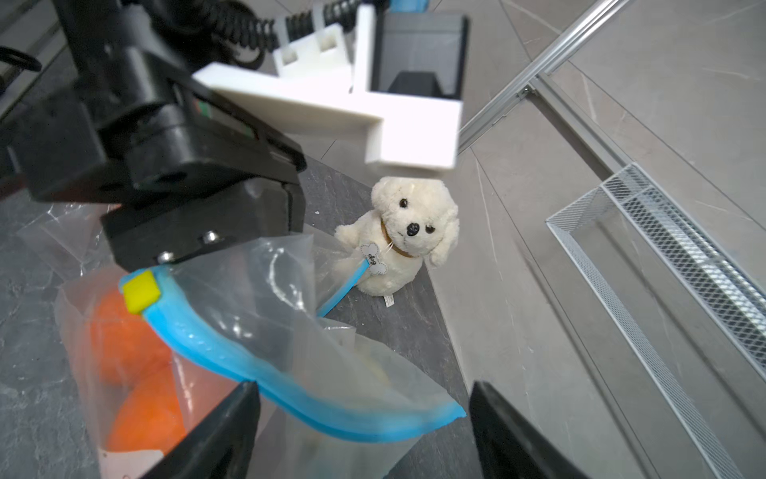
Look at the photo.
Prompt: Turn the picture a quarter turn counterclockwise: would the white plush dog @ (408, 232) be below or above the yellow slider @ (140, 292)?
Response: above

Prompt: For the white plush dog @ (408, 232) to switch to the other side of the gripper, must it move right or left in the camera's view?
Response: left

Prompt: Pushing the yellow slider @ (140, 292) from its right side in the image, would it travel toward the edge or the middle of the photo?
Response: the edge

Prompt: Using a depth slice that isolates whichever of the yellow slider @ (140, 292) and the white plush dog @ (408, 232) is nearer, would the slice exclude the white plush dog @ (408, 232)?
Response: yes

